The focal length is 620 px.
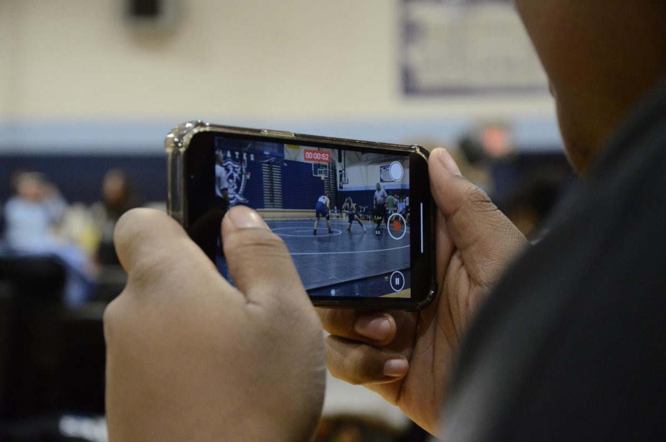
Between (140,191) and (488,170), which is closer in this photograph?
(488,170)

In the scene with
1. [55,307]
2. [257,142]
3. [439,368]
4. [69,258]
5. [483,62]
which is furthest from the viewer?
[483,62]

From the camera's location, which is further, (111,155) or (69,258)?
(111,155)

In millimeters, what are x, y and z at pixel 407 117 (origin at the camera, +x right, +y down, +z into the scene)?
(724, -1001, 6047)

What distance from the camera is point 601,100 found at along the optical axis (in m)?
0.46

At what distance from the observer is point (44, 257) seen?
2.69 m

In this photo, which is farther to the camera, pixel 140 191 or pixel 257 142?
pixel 140 191

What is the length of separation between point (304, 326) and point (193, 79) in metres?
6.05

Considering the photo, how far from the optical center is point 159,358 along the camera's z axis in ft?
1.56

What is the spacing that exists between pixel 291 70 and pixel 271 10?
614 mm

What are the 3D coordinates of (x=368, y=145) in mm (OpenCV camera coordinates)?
(47, -98, 810)

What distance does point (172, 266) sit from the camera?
504 mm

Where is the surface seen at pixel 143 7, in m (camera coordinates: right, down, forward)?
(-1.84, -2.07, 6.05)

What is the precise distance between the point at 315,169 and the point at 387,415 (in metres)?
1.22

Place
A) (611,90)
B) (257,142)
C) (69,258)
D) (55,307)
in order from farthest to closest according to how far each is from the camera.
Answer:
(69,258) → (55,307) → (257,142) → (611,90)

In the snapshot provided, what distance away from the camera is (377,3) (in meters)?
6.02

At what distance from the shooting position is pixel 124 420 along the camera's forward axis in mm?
486

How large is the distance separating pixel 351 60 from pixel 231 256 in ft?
19.0

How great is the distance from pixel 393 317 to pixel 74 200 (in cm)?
609

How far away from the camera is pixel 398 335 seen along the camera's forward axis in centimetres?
88

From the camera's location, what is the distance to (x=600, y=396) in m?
0.24

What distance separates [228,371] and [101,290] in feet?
10.5

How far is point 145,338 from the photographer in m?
0.48
